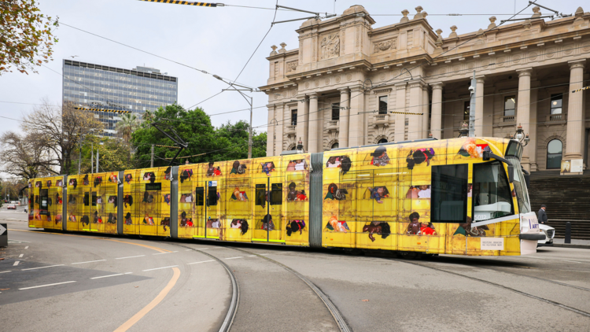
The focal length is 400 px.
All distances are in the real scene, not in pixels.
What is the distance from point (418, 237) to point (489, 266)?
1.84 m

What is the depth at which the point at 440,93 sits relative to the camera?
34375 millimetres

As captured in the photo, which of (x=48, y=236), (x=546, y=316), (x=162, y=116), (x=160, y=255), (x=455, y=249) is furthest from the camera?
(x=162, y=116)

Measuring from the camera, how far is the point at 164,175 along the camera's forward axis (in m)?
17.9

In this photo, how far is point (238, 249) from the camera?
14.1 m

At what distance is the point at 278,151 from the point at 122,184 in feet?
78.1

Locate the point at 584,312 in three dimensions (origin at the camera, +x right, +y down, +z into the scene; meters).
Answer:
(3.96, 2.01, 5.44)

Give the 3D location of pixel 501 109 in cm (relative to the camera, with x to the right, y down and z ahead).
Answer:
(1799, -490, 3456)

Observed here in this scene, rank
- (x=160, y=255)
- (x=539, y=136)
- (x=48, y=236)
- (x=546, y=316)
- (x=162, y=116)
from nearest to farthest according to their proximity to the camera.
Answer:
(x=546, y=316) → (x=160, y=255) → (x=48, y=236) → (x=539, y=136) → (x=162, y=116)

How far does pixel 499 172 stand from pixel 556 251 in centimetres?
718

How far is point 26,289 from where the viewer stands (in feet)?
24.2

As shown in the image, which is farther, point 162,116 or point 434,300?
point 162,116

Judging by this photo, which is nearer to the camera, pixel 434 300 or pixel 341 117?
pixel 434 300

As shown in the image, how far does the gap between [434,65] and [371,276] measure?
3044 centimetres

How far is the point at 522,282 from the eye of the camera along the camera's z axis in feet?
25.0

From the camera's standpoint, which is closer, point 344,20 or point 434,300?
point 434,300

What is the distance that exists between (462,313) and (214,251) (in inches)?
374

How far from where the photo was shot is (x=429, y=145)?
11.0 metres

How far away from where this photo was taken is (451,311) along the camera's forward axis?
558 centimetres

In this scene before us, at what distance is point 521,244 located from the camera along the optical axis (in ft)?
31.2

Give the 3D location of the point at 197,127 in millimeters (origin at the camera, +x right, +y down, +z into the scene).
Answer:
(-11290, -4434, 46094)

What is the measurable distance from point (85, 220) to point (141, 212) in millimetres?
5314

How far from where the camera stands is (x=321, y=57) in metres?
38.7
